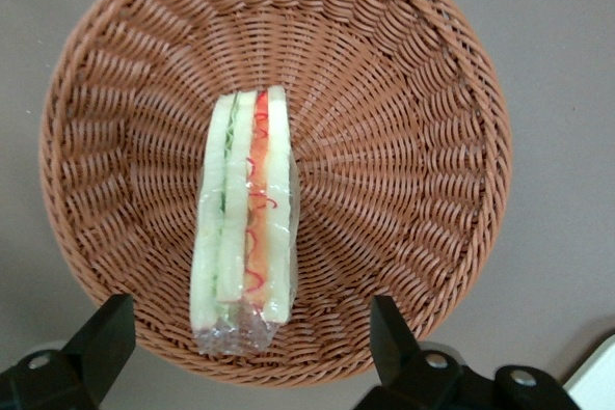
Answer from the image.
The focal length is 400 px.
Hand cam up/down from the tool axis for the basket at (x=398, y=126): up
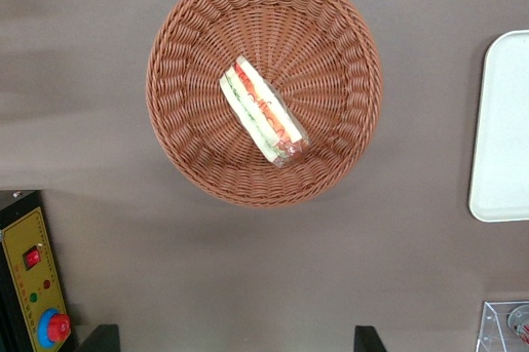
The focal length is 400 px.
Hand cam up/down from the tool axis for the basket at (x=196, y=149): up
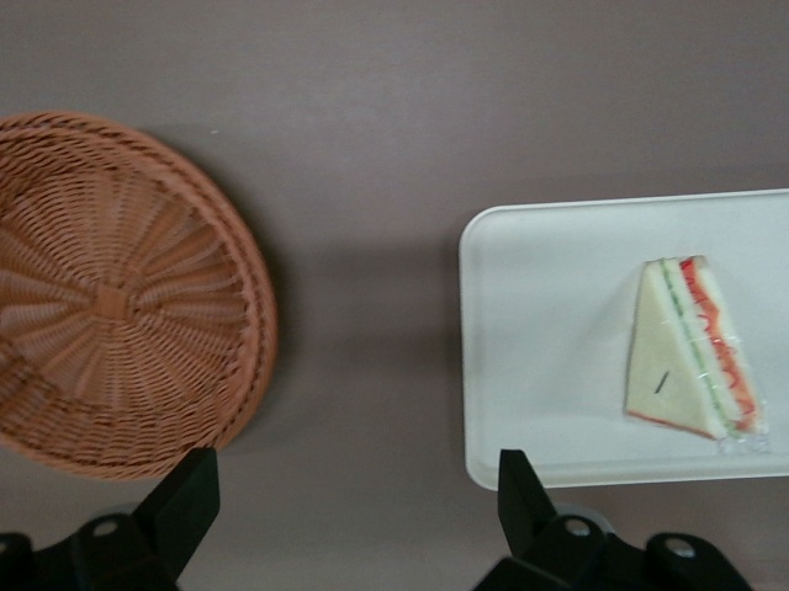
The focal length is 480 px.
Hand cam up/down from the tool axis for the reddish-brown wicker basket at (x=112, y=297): up
